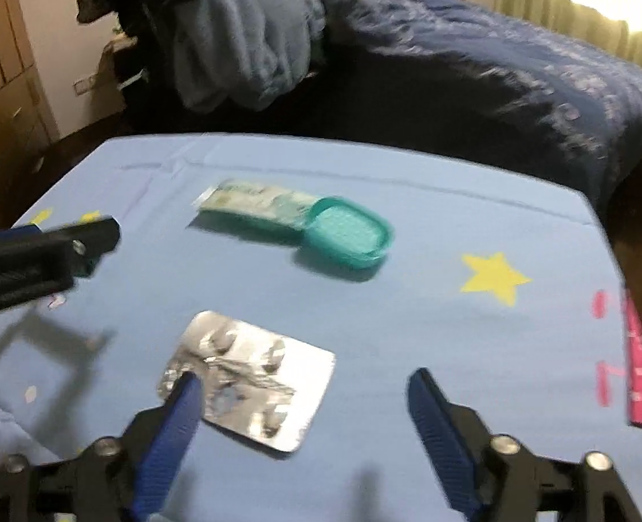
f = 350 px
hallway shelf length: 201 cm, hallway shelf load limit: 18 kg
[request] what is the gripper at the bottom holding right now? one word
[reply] nothing
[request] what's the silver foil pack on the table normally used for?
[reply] holding pills
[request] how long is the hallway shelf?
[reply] the hallway shelf is 201 cm long.
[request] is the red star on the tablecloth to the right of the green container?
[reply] the star to the right of the green container is actually yellow, not red.
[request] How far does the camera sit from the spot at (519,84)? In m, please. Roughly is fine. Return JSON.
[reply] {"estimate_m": 0.43}
